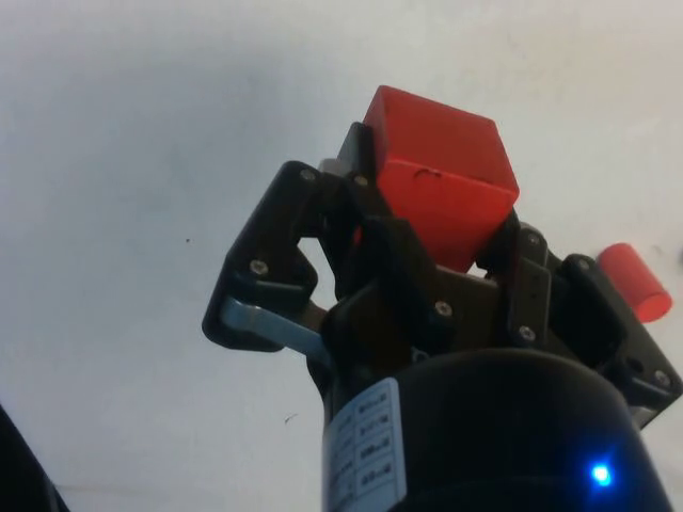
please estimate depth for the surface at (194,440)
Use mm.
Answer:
595 mm.
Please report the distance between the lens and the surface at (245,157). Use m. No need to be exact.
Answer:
0.41 m.
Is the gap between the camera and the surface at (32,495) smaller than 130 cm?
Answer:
Yes.
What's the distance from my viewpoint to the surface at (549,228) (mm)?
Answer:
482 mm.
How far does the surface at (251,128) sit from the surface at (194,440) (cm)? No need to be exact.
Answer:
32 cm.
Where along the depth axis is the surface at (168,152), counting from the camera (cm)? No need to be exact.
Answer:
40 cm.
